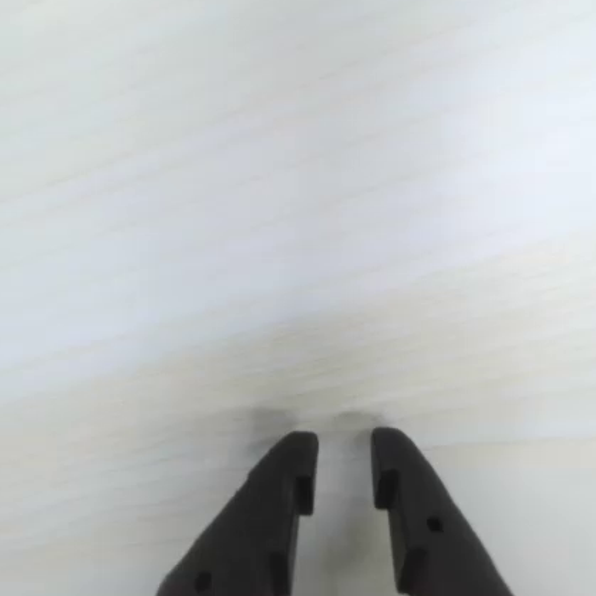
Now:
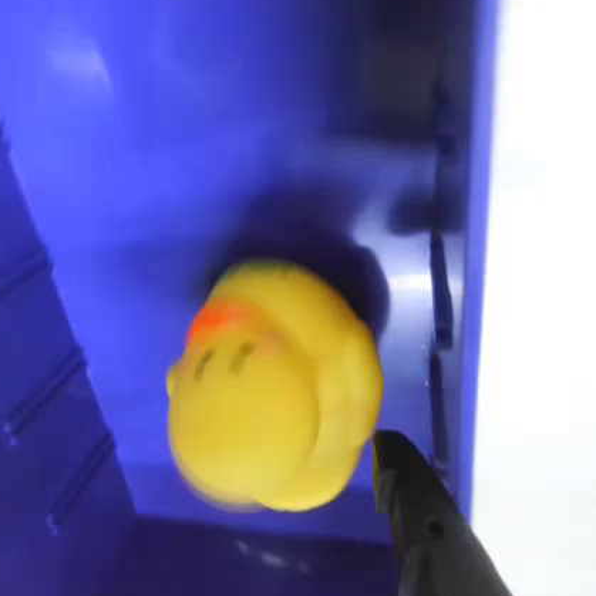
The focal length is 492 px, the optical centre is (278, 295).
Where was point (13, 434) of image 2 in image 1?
out of view
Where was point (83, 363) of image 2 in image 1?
out of view
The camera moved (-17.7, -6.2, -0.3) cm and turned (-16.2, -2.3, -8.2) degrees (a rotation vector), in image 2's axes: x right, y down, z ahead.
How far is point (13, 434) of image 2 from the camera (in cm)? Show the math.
Match in image 1: out of view, so can't triangulate
Depth by eye ≈ 15.3 cm
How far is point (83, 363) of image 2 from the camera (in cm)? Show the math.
Match in image 1: out of view, so can't triangulate
Depth by eye ≈ 17.9 cm
